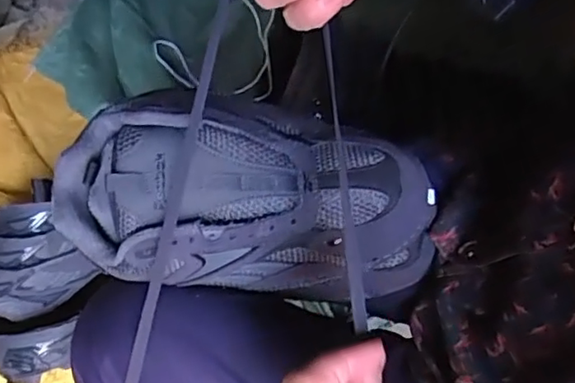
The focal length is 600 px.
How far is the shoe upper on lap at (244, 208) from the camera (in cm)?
40.2
